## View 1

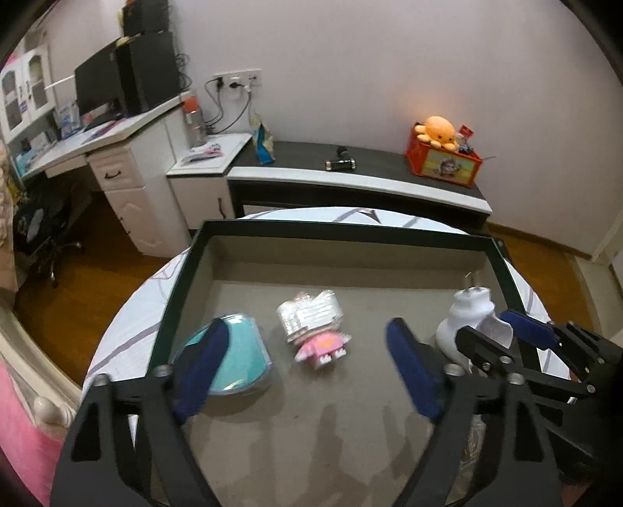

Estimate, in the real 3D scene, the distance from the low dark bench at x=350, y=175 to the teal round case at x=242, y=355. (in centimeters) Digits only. 88.3
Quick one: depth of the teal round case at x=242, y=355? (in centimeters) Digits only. 14.1
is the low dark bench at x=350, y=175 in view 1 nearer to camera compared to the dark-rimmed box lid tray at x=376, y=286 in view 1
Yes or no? No
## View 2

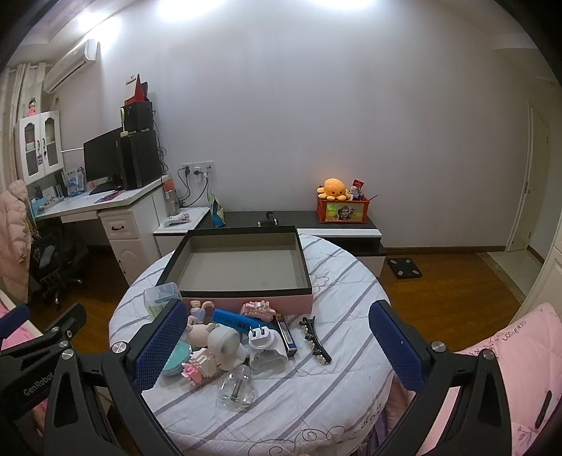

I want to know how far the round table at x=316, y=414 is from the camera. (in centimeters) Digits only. 20.6
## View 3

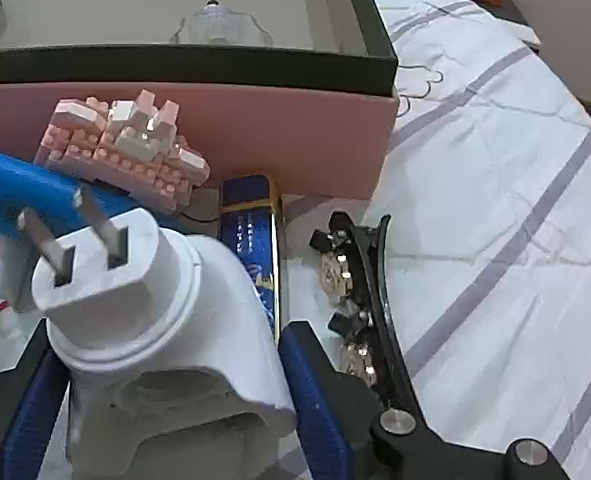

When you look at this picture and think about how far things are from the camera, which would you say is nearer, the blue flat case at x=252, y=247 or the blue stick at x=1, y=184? blue stick
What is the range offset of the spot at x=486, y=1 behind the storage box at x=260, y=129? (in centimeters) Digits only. 91.0
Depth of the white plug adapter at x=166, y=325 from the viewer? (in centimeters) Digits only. 9.3
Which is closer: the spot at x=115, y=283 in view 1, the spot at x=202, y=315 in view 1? spot at x=202, y=315 in view 1
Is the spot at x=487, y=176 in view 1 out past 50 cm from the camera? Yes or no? Yes
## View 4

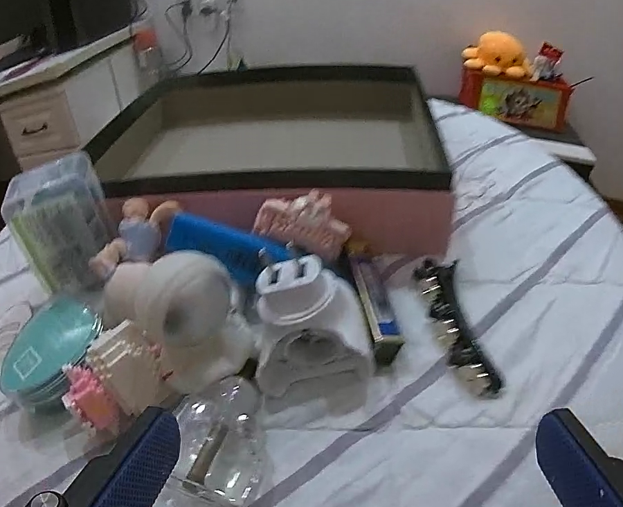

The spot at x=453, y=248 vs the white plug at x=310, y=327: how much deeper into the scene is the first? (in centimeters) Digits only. 8.2
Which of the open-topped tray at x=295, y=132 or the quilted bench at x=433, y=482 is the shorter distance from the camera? quilted bench
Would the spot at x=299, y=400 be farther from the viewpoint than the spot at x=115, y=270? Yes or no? No
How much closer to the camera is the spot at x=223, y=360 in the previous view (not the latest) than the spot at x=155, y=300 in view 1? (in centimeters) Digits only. 10.5
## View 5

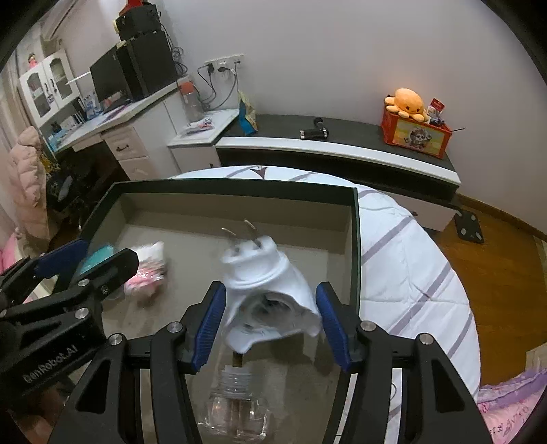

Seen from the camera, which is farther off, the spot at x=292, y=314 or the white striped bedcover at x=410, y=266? white striped bedcover at x=410, y=266
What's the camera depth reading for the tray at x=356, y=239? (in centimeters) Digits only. 13.0
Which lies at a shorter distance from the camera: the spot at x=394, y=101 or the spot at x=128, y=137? spot at x=394, y=101
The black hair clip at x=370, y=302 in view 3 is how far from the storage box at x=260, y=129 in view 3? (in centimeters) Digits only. 6.6
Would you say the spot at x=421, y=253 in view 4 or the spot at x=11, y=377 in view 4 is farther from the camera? spot at x=421, y=253 in view 4
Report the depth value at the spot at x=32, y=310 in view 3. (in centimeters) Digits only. 13.8
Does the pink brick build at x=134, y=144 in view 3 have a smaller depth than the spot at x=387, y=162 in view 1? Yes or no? Yes
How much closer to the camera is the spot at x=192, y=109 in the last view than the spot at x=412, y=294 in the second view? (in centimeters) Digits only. 27.7
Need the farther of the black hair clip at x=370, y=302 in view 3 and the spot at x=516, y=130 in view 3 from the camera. spot at x=516, y=130 in view 3
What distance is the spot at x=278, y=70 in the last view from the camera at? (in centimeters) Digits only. 85.0
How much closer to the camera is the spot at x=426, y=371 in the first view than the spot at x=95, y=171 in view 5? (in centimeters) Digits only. 123.7
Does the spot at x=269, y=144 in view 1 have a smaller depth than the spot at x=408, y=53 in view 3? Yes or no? No
